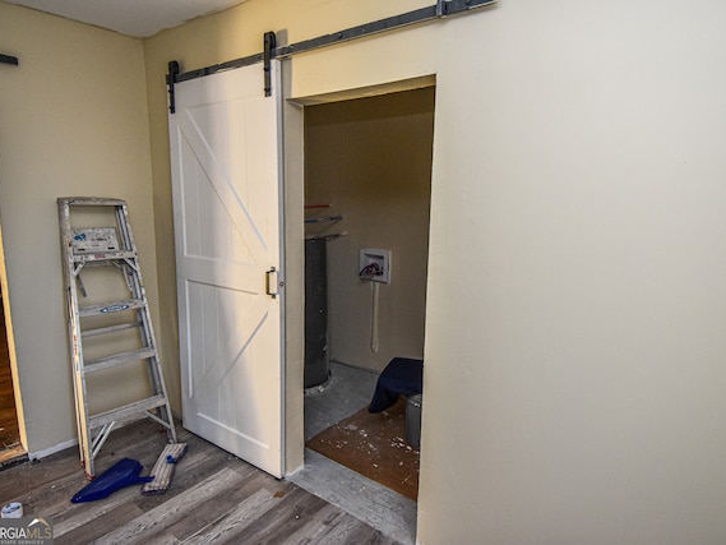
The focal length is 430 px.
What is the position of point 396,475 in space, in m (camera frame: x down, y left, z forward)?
(1.11, -0.18, 2.35)

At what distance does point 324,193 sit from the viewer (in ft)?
12.8

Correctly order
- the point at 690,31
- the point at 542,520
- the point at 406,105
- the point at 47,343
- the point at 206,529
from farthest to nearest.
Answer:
the point at 406,105
the point at 47,343
the point at 206,529
the point at 542,520
the point at 690,31

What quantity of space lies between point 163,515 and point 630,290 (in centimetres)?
218

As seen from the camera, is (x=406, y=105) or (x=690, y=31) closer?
(x=690, y=31)

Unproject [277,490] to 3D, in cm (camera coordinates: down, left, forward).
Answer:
(112, 43, 223)

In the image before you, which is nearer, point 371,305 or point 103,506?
point 103,506

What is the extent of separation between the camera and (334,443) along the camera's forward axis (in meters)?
2.67

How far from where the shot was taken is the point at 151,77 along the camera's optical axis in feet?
8.69

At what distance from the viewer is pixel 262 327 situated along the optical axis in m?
2.22

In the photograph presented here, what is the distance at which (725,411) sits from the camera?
1130 mm

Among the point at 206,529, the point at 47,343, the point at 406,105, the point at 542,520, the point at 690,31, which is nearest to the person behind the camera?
the point at 690,31

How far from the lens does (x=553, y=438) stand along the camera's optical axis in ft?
4.68

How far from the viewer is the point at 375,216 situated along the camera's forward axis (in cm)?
360

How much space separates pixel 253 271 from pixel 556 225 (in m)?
1.46

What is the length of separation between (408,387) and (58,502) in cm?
186

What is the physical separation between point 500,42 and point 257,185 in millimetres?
1254

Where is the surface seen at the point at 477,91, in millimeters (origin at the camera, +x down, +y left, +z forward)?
(-608, -386, 1435)

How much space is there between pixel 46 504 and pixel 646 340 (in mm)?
2665

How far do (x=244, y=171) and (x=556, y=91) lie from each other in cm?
147

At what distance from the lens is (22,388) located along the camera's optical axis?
7.91ft

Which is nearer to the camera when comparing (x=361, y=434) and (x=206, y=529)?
(x=206, y=529)

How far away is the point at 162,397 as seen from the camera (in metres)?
2.62
